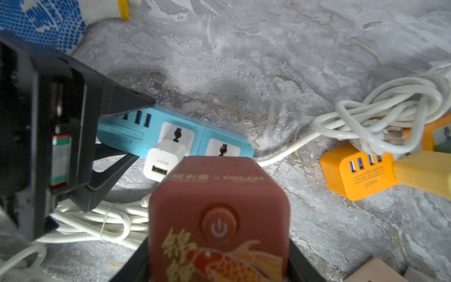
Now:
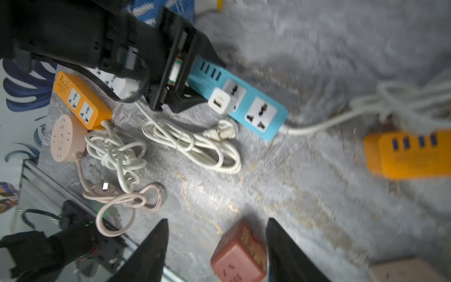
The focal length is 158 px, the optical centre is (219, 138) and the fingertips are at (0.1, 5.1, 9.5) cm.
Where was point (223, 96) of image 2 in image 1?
[166, 158]
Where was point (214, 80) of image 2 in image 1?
[142, 127]
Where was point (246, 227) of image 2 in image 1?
out of view
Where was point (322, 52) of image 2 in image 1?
[268, 74]
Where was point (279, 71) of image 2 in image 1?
[226, 100]
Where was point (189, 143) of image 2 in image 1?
[121, 227]
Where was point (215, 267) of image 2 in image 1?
out of view
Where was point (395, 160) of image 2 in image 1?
[354, 181]
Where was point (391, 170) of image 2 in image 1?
[353, 192]
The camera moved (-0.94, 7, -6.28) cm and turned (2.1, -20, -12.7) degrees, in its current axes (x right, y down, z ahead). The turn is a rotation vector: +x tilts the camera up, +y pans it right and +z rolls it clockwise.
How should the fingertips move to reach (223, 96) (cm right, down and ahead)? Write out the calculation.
Match in image 1: (166, 158)
Lens distortion: small
Without the rotation = (166, 158) rotated by (-2.1, 20, 12.7) degrees = (219, 157)
Parallax in y = 157 - 96 = 61 px
Pixels from centre = 157 - 138 = 19 px
Depth = (focal length * move down - pixels from centre * move ahead) / parallax = (158 * 7 - 19 * (-6.28)) / 61 = (1106 - (-119.32)) / 61 = 1225.32 / 61 = 20.1 cm
Right of the camera: about 0.5 cm
Down from the camera: about -5.0 cm
Offset = (right, down, depth) - fingertips = (0.5, -5.0, 20.1) - (0.1, 5.1, 9.5) = (0.4, -10.1, 10.6) cm
Would closing now pinch that exact spot? no
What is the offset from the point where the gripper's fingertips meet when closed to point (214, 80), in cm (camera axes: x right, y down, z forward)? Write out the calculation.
Match in image 1: (142, 127)
Lens distortion: small, but non-square pixels can throw off triangulation
Depth: about 23.5 cm
Right of the camera: about -0.7 cm
Down from the camera: about -8.0 cm
Offset = (right, down, depth) - fingertips = (-0.7, -8.0, 23.5) - (0.1, 5.1, 9.5) = (-0.8, -13.1, 14.0) cm
Would closing now pinch that exact spot? no
